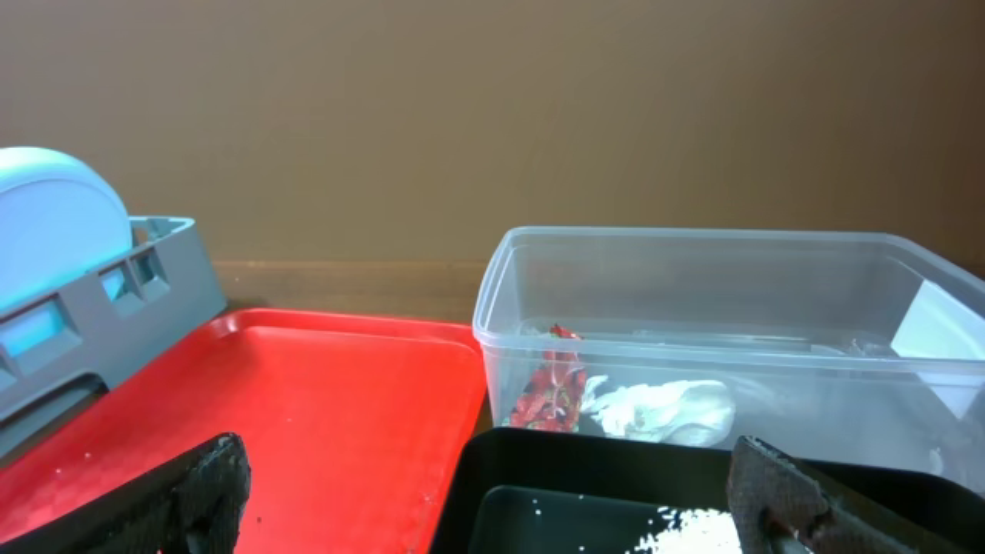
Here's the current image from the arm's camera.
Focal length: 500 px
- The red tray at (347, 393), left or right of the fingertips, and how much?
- left by 5 in
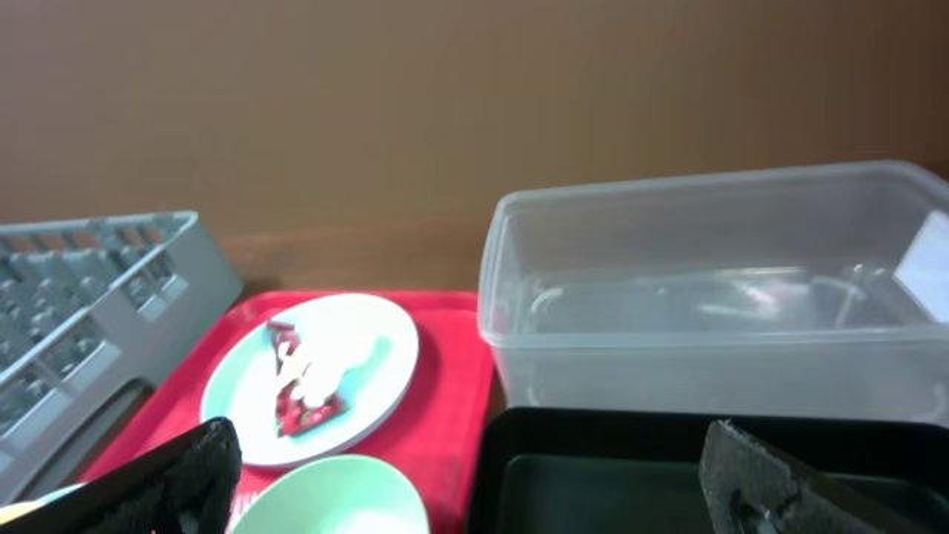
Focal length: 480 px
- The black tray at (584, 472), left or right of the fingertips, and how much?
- right by 3 in
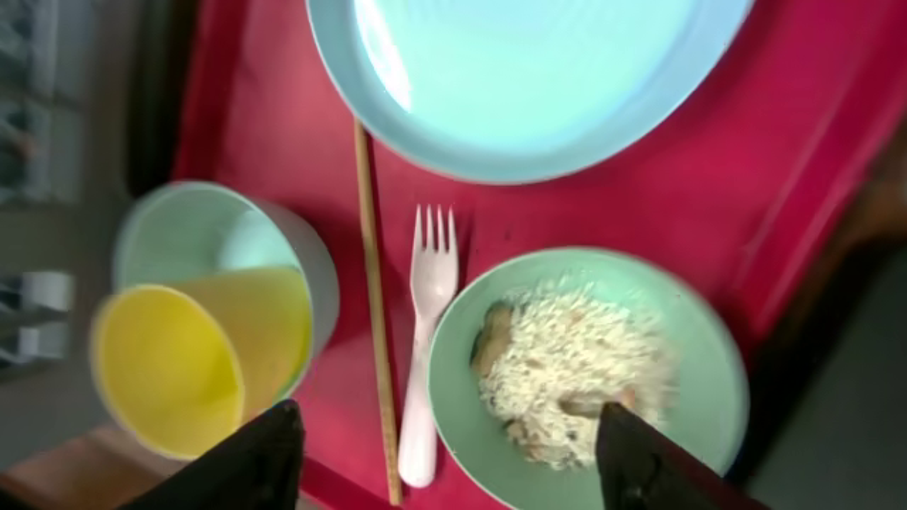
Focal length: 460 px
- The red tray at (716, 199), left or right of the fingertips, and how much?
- right by 4 in
